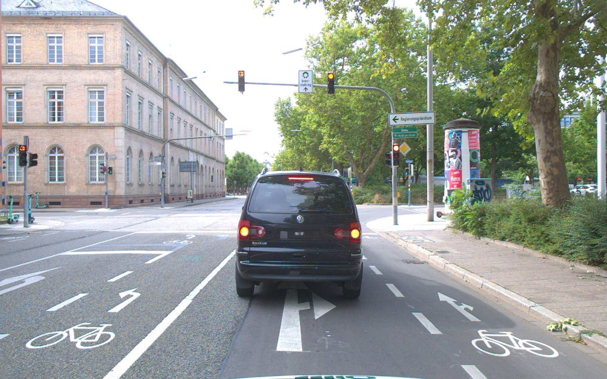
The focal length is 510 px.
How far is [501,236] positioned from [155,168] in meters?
39.3

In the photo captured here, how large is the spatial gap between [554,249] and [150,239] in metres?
10.6

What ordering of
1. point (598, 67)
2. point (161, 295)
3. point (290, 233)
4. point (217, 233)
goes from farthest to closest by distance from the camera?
1. point (217, 233)
2. point (598, 67)
3. point (161, 295)
4. point (290, 233)

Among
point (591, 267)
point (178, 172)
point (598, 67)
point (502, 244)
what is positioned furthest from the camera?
point (178, 172)

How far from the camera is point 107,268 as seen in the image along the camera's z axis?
31.2 feet

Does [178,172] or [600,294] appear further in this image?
[178,172]

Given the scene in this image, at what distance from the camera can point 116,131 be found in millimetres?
38038

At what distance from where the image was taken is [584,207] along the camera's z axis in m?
9.05

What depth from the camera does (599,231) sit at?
27.0ft

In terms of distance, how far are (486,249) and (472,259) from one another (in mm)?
1253

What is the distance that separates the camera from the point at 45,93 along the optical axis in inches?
1496

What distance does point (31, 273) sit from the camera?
8.99 m

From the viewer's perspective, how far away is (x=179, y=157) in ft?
182

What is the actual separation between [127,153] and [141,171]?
4524mm

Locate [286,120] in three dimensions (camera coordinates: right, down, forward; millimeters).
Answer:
(-2791, -7986, 64702)

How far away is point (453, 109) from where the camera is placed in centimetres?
5008

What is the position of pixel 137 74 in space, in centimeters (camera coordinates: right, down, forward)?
(-1407, -882, 4205)

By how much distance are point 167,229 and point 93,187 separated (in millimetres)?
22268

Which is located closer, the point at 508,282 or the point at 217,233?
the point at 508,282

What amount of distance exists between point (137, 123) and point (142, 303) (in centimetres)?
3786

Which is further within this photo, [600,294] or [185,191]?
[185,191]

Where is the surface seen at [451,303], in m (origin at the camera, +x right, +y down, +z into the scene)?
(1.96, 1.52, 6.96)

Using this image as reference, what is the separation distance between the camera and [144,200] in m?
43.5
